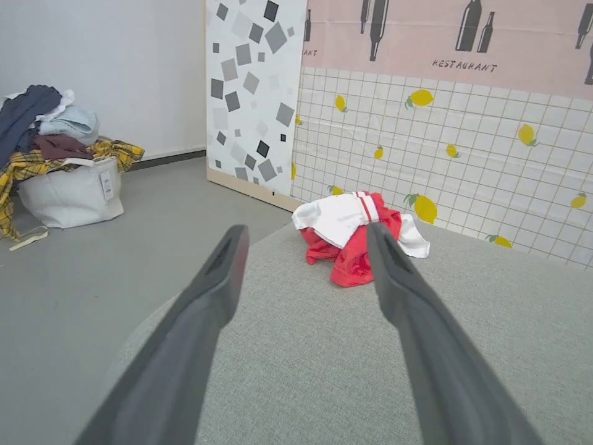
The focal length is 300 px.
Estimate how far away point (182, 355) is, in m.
0.064
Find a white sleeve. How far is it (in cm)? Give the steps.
Pixel: (413, 245)
Edge pixels: (401, 224), (423, 258)
Size in pixels = sqrt((423 - 401)^2 + (258 - 224)^2) = 40 px
Real size ≈ 5.9 cm
Depth = focal length * real size / size in pixels = 300 * 5.9 / 40 = 44.2 cm
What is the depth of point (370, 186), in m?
1.118
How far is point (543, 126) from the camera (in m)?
0.804
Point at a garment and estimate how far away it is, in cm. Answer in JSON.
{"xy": [40, 99], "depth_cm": 99.7}
